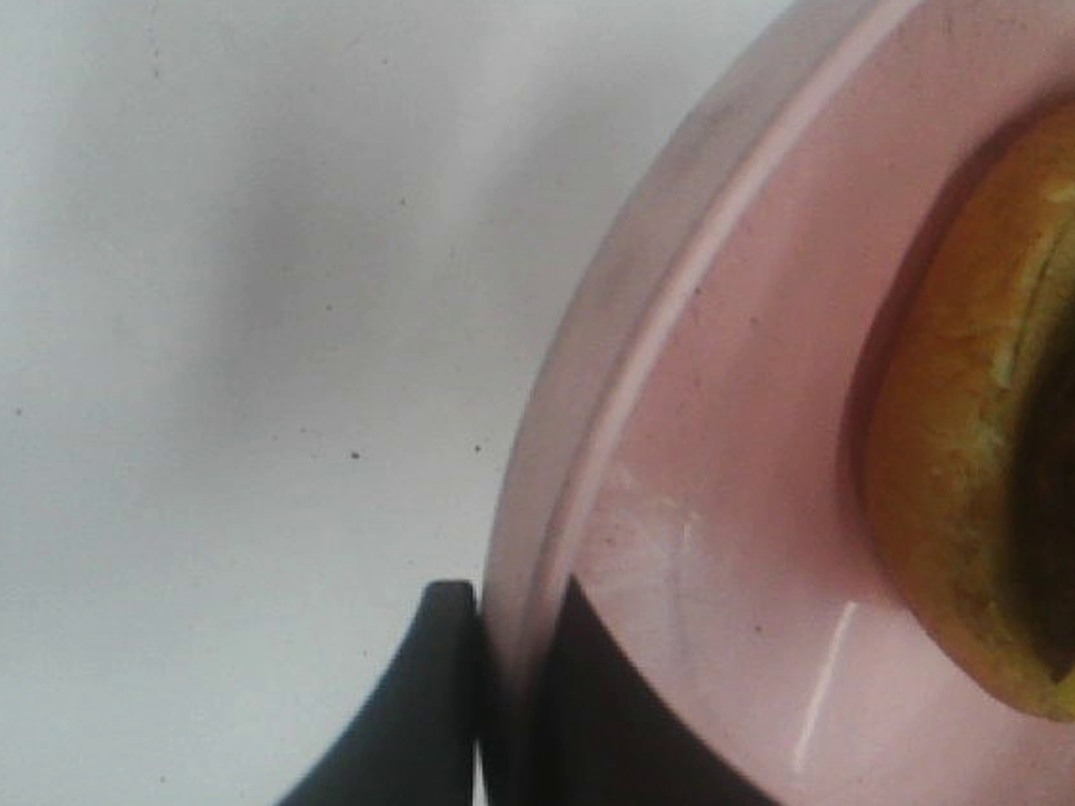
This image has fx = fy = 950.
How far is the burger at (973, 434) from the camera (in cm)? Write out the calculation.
Real size ≈ 7.3 cm
Endpoints: (973, 159), (973, 677)
Size in the image = 677 − 159 = 518 px
Depth = focal length × real size / size in the image = 950 × 7.3 / 518 = 13.4 cm
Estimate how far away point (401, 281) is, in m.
0.221
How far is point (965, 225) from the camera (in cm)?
13.4
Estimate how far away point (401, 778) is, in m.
0.074
